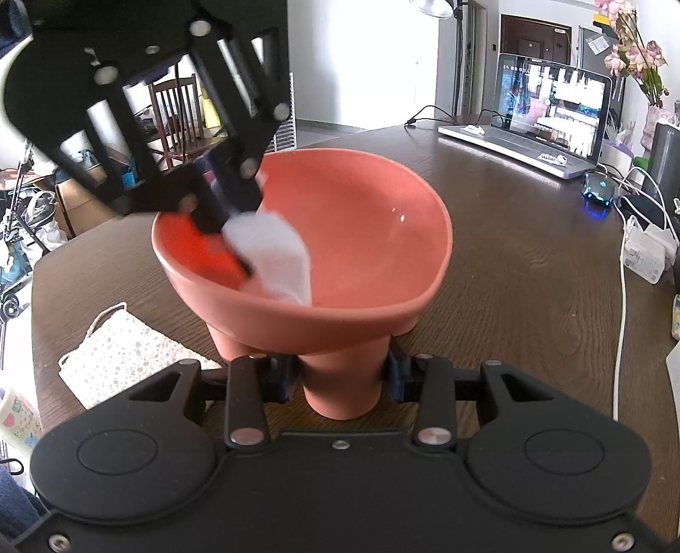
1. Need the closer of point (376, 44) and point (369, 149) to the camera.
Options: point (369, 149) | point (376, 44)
point (369, 149)
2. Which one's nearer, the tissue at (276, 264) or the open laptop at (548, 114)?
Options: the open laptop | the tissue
the tissue
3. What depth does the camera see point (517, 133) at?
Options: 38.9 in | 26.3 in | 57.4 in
26.3 in
